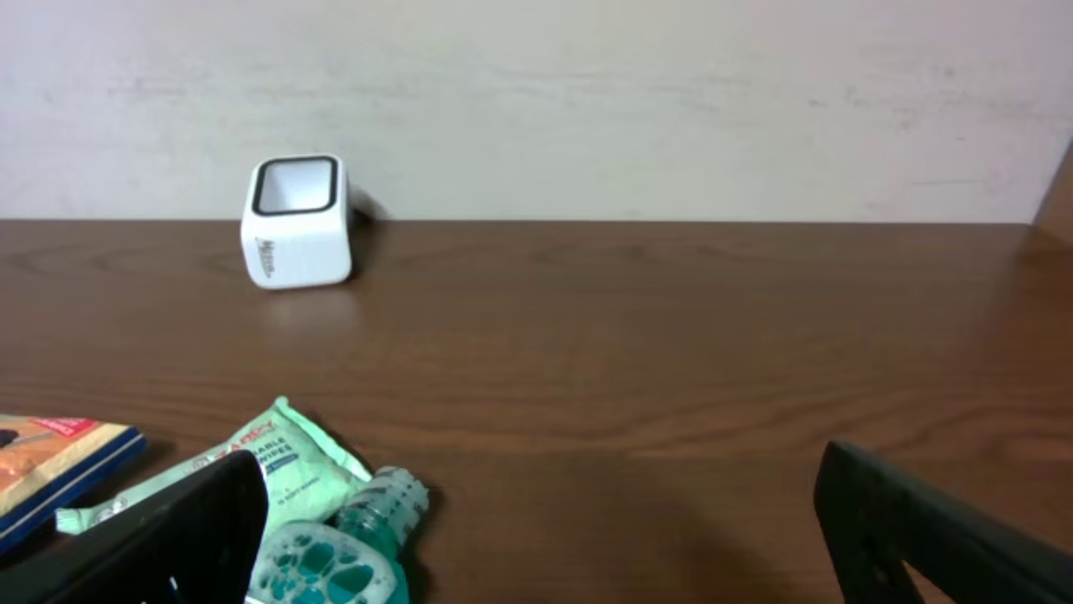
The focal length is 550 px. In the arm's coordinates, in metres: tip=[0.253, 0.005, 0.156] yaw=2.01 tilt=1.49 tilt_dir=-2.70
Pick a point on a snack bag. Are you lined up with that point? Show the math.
Snack bag: pixel (61, 452)
Where the gripper would land if lowered vertically: below the picture
Error right in the picture ~ -0.239 m
Error up in the picture ~ 0.129 m
Picture right, in the arm's axes = (cos(yaw), sin(yaw)) = (cos(2.01), sin(2.01)) = (-0.425, 0.905)
Picture up, in the arm's axes = (-sin(yaw), cos(yaw)) = (-0.905, -0.425)
Move = error right * picture right + error up * picture up = -0.239 * (-0.425, 0.905) + 0.129 * (-0.905, -0.425) = (-0.015, -0.271) m
Target = tip + move = (0.253, 0.005) + (-0.015, -0.271) = (0.238, -0.266) m
Distance to move = sqrt((-0.015)**2 + (-0.271)**2) = 0.271 m
Lined up (within 0.02 m)? 0.271 >= 0.02, so no
